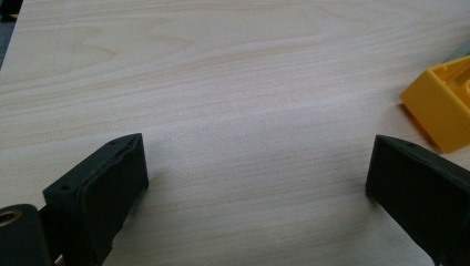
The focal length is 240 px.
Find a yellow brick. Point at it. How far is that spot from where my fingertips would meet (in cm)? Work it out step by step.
Where the fingertips would meet: at (255, 149), depth: about 11.4 cm
Yellow brick: at (440, 102), depth: about 9.5 cm
Forward = object depth - fingertip depth = 9.5 - 11.4 = -1.9 cm
Right of the fingertips: about 7.2 cm
Down from the fingertips: about -2.0 cm
Total distance = sqrt(forward^2 + right^2 + down^2) = sqrt((-1.9)^2 + 7.2^2 + (-2.0)^2) = 7.7 cm
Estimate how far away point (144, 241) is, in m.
0.089
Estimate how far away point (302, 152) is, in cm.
10.4
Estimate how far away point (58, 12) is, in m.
0.149
